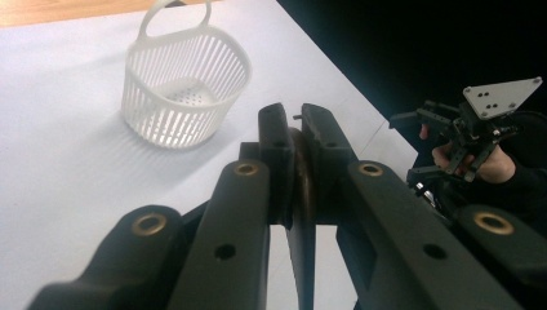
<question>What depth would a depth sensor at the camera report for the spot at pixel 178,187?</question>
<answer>30.9 cm</answer>
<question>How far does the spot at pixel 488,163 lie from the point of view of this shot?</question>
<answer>37.8 cm</answer>
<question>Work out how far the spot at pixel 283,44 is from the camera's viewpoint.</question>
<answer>56.2 cm</answer>
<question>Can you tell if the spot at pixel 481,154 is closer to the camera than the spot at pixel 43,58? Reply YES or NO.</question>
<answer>NO</answer>
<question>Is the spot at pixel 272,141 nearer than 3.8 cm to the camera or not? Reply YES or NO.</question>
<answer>NO</answer>
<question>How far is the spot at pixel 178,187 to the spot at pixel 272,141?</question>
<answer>24.5 cm</answer>
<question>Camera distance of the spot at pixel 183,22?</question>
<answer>44.5 cm</answer>
